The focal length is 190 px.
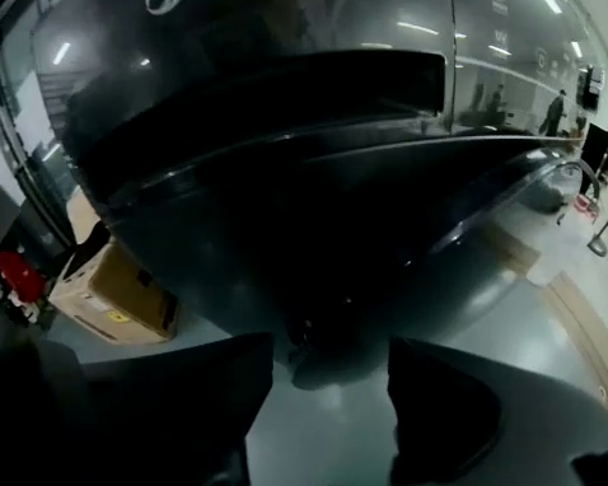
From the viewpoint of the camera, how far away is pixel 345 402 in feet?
1.719

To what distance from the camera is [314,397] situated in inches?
21.86

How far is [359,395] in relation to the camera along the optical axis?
53.0cm

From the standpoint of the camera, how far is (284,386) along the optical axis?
0.603 meters

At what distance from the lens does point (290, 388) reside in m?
0.591

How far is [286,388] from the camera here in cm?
59.5
